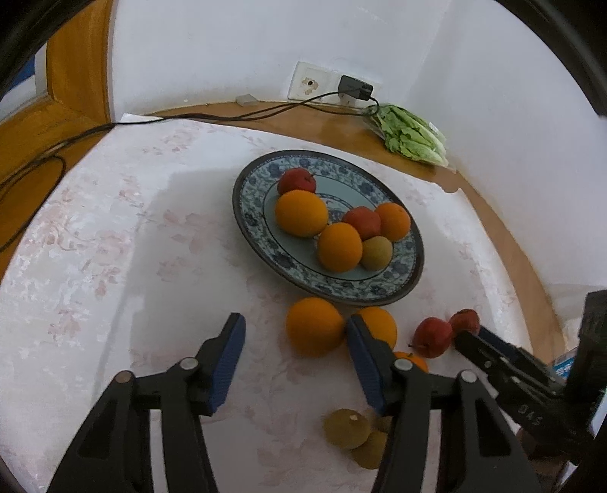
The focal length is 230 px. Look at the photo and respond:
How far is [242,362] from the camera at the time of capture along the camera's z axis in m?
0.119

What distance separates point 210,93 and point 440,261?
42.3cm

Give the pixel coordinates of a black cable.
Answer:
[98,129]

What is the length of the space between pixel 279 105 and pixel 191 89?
160 mm

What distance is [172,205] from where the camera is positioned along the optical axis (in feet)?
0.547

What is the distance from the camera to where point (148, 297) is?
0.399 feet

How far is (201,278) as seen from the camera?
0.141 metres

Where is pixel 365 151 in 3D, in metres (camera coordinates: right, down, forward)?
(0.115, -0.174, 0.338)

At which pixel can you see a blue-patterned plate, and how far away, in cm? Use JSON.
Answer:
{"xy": [412, 243], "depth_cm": 20.1}

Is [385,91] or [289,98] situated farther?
[385,91]

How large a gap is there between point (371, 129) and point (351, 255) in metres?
0.353

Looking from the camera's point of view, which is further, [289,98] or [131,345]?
[289,98]

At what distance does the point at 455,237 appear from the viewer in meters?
0.262

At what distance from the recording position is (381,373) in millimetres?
72

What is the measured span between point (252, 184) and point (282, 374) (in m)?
0.147

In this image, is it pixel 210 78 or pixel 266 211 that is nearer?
pixel 266 211

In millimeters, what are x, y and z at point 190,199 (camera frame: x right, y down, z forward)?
(-86, -49, 175)

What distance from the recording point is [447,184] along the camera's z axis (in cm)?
39.2

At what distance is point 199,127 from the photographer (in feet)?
0.836

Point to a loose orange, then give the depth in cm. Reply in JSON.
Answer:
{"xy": [314, 332], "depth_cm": 11.6}
